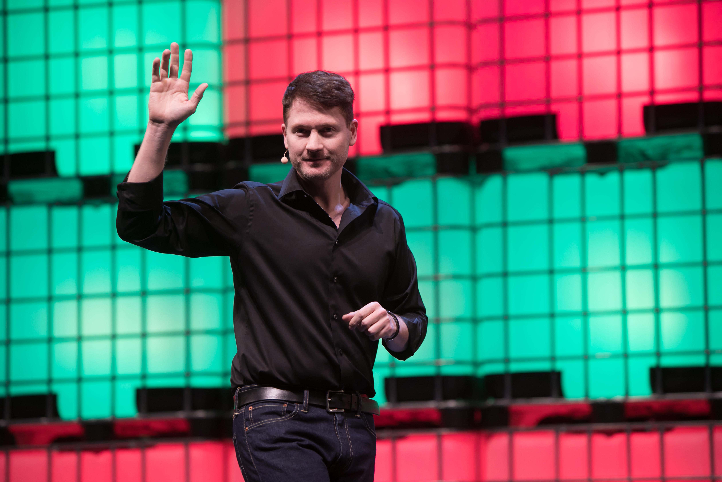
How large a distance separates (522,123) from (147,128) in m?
10.8

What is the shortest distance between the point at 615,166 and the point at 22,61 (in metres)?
6.17

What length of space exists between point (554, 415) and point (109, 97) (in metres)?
5.44

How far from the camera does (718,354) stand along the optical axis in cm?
1404

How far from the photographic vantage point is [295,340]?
4648mm

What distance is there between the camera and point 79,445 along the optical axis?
1529 cm

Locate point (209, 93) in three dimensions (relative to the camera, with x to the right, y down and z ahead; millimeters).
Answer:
(-1495, -1451, 15656)

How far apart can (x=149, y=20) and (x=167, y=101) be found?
454 inches

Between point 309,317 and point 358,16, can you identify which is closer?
point 309,317

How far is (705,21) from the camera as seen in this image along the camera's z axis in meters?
14.4

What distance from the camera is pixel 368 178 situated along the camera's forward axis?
1514cm

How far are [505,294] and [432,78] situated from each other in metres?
2.14

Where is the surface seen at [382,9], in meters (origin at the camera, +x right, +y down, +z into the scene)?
(0.21, -2.21, 15.22)

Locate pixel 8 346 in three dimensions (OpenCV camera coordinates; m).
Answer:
(-3.51, 1.04, 15.80)

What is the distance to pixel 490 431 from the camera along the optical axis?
1478cm

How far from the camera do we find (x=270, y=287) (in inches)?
187

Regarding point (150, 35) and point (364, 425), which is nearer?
point (364, 425)

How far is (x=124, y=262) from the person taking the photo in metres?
15.5

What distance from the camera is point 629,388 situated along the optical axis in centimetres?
1432

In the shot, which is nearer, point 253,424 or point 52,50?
point 253,424

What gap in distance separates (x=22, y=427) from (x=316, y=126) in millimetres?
11371
